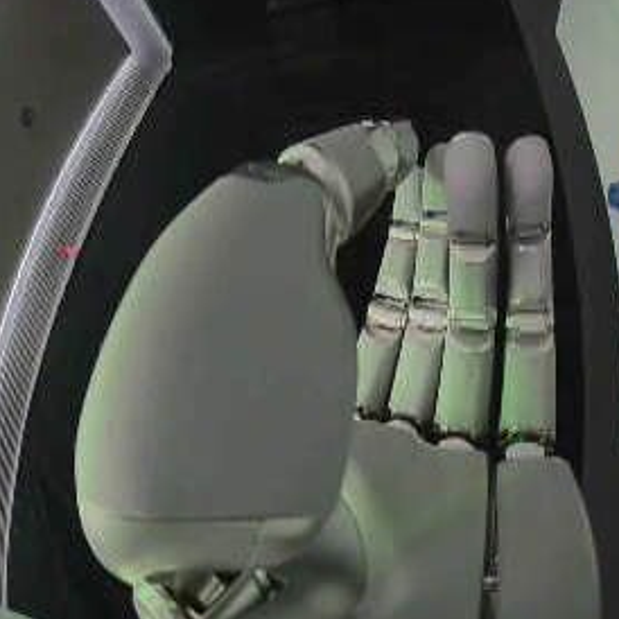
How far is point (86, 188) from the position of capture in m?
1.162

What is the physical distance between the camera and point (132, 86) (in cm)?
124.6

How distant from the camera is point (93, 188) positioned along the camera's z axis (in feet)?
3.884

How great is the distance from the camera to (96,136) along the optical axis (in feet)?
3.800

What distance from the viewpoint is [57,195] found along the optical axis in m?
1.072

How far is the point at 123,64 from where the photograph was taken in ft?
3.981

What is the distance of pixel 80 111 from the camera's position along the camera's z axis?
1096mm

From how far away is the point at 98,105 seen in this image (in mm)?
1157

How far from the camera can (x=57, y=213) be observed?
1.081 m
